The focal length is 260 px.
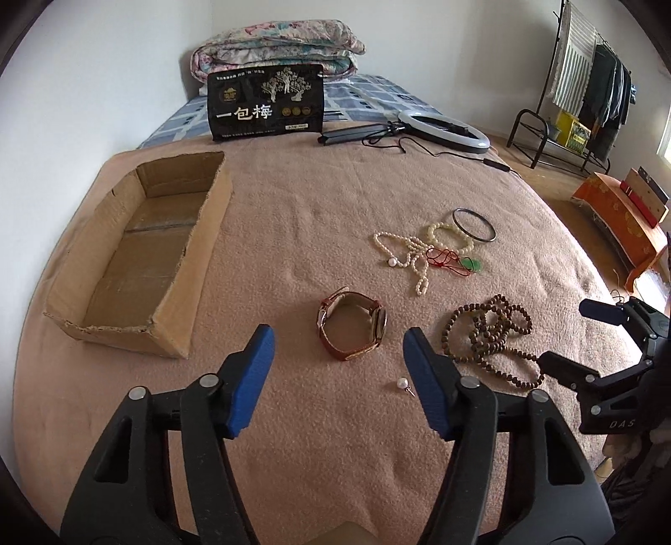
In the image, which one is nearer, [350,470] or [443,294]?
[350,470]

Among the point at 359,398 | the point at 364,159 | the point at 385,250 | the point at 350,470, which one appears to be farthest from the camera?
the point at 364,159

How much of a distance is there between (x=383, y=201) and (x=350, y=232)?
0.262 feet

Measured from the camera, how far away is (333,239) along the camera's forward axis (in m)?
0.289

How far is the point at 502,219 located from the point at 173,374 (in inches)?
18.31

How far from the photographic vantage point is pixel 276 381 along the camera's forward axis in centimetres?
18.5

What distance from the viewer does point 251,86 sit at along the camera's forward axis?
1.321 ft

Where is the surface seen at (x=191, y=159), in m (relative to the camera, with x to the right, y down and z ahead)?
(-0.201, -0.146, 0.299)

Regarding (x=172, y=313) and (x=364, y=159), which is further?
(x=364, y=159)

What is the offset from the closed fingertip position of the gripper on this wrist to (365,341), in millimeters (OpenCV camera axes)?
(25, 31, 81)

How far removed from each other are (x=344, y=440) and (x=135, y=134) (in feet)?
2.818

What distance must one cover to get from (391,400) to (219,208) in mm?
270

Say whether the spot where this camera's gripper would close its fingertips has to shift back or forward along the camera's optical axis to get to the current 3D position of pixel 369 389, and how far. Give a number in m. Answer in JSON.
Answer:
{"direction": "forward", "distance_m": 0.054}

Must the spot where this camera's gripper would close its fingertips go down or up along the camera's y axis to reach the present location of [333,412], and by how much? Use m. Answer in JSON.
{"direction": "down", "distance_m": 0.077}

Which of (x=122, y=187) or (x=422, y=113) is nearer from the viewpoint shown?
(x=122, y=187)

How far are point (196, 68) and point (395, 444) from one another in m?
1.267

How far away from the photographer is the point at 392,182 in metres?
0.381

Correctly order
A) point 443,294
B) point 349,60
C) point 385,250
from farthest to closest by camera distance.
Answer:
1. point 349,60
2. point 385,250
3. point 443,294

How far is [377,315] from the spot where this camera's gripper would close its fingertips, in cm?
8.6

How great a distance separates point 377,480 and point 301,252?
0.228 m

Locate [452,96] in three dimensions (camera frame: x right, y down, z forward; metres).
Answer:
(0.851, -1.226, 1.458)

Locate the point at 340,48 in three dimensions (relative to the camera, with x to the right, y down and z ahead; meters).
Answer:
(0.017, -0.917, 0.817)

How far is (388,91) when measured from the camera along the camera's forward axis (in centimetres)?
96.1

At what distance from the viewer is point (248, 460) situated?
0.141m

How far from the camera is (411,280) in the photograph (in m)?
0.258

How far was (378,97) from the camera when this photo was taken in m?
0.843

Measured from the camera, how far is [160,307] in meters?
0.147
